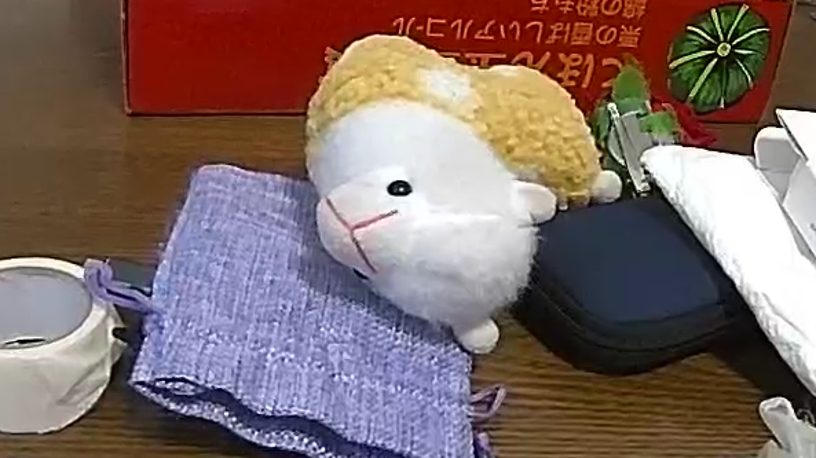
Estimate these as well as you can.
Prompt: To pass between the purple pouch at (266, 343) and the plush sheep without going around either, which side of the purple pouch at (266, 343) should the fingers skim past, left or right?
Response: Right

Prompt: In the camera's view, which way would the purple pouch at (266, 343) need to slide to line up with the dark pouch at (626, 293): right or left?
Response: Right

Prompt: If the plush sheep were slid straight toward the dark pouch at (626, 293), would it move right or left across the image?
Response: Right

